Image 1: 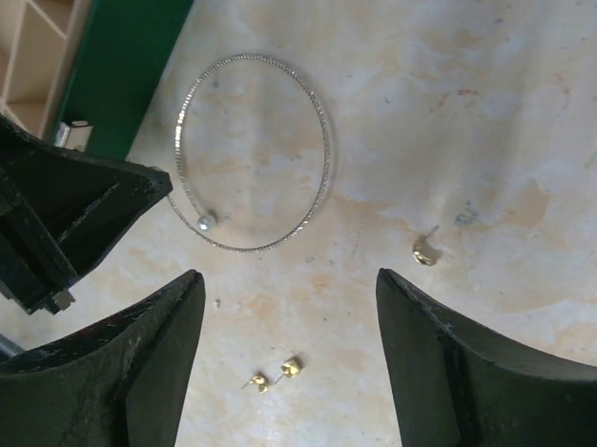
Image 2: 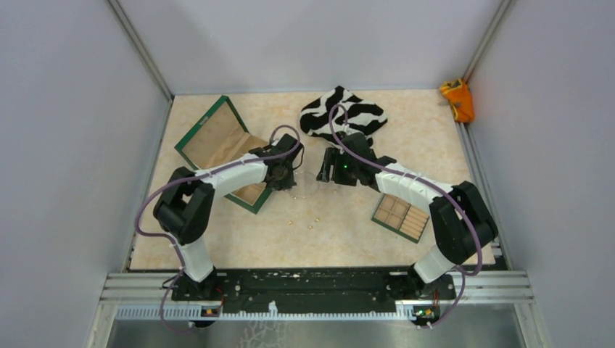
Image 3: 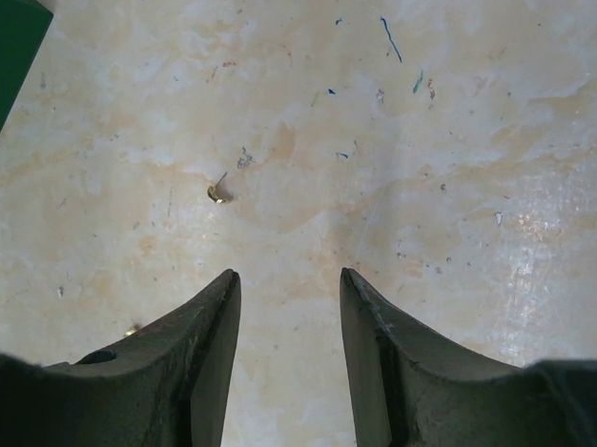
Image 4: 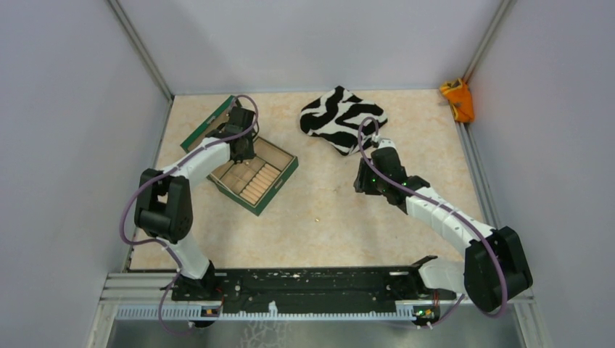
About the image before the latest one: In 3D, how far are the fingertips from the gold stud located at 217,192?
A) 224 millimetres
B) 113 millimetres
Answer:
B)
